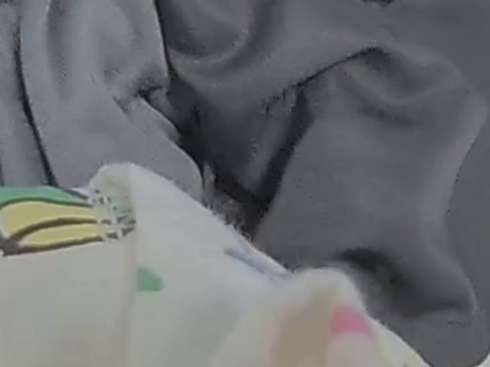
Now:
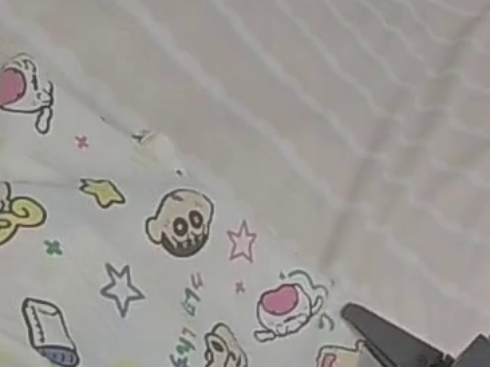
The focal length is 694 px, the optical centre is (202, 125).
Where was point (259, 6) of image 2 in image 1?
out of view
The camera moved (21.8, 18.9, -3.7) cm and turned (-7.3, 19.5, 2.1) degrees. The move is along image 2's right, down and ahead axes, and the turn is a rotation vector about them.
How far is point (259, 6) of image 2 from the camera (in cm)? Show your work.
Same point in image 1: out of view, so can't triangulate
Depth by eye ≈ 60.5 cm
